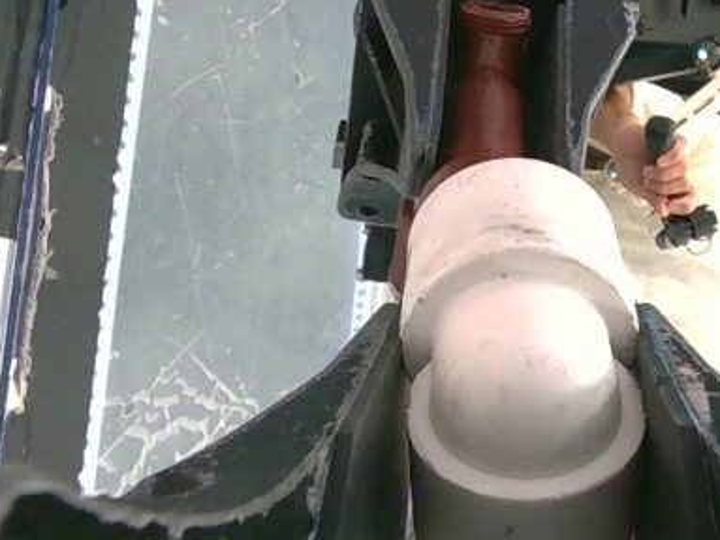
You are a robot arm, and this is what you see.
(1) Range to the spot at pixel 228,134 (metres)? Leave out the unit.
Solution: 0.50
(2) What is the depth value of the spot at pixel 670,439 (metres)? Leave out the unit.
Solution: 0.08
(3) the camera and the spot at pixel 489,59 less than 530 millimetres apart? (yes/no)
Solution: Yes.
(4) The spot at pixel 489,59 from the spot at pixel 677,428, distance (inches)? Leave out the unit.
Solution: 6
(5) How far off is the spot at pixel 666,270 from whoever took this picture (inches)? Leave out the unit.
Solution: 40
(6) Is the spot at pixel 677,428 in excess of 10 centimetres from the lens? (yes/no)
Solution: No.
